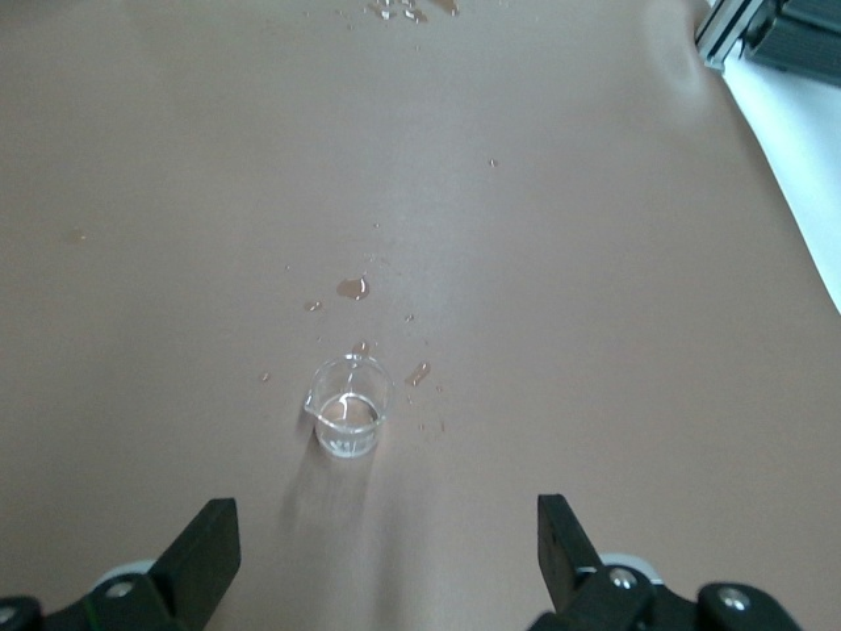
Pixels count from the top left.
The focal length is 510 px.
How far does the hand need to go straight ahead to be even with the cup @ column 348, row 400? About 0.196 metres
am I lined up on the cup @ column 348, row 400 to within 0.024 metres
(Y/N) N
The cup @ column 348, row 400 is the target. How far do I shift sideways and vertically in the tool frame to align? 0.040 metres left, 0.022 metres down
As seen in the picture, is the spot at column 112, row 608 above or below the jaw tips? Below
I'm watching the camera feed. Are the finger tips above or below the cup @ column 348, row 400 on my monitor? Below
